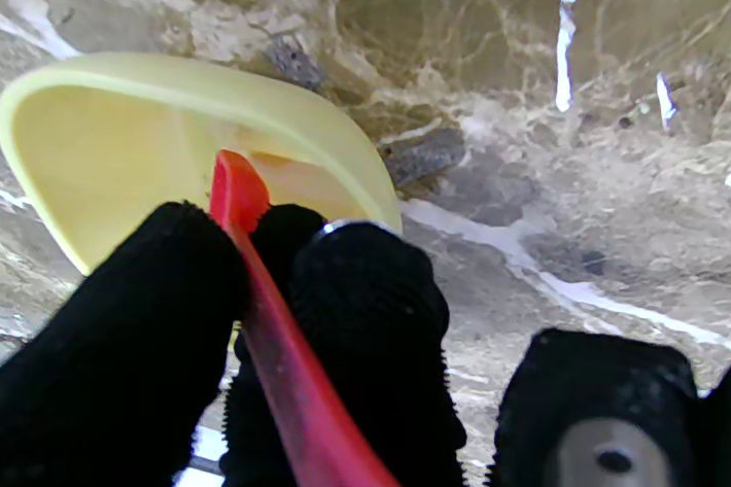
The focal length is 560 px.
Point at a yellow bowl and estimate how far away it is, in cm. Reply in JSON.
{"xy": [118, 120], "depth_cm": 13.0}
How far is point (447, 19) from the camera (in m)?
0.118
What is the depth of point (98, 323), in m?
0.070
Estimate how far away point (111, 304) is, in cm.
7.2
